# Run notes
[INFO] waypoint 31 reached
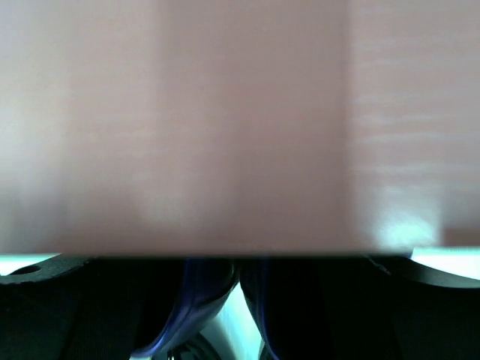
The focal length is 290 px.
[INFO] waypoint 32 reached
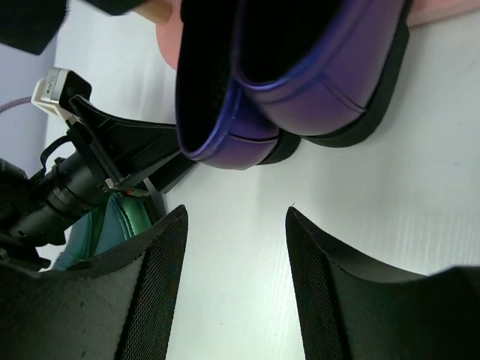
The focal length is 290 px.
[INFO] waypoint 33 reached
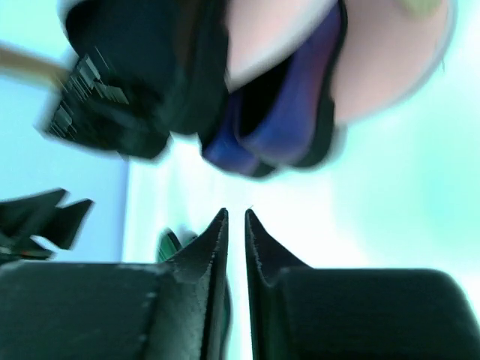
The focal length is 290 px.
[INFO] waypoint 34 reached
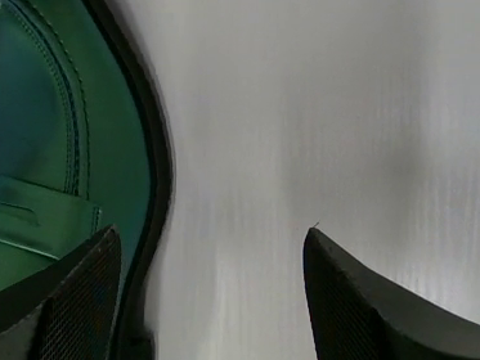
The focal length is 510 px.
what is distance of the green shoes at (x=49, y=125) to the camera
~9.2 inches
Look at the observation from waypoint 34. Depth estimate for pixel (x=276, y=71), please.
~9.5 inches
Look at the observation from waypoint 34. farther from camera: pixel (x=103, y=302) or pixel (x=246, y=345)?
pixel (x=246, y=345)
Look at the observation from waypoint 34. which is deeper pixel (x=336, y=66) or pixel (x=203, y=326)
pixel (x=203, y=326)
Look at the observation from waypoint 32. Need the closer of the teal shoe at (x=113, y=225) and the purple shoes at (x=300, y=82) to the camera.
the purple shoes
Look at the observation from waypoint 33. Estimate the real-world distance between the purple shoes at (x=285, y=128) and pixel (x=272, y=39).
~4.2 inches
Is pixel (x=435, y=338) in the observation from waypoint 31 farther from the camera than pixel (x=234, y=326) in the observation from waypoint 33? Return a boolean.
false
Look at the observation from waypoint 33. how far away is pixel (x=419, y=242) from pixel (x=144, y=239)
~24.9 inches
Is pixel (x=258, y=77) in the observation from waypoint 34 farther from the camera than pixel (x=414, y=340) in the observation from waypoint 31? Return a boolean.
true
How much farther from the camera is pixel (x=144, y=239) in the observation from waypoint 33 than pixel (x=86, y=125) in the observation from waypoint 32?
19.3 inches
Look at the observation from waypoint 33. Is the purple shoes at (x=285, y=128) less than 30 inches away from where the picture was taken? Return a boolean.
true
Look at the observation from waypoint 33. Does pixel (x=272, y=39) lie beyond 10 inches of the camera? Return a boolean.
false
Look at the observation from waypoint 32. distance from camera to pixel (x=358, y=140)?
~7.9 inches
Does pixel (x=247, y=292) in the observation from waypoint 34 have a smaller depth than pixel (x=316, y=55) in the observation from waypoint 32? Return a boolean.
false
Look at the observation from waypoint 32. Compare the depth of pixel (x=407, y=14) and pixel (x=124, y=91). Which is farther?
pixel (x=124, y=91)
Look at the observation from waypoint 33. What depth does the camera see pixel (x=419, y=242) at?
~11.3 inches
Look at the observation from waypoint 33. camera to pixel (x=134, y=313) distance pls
~1.5 inches
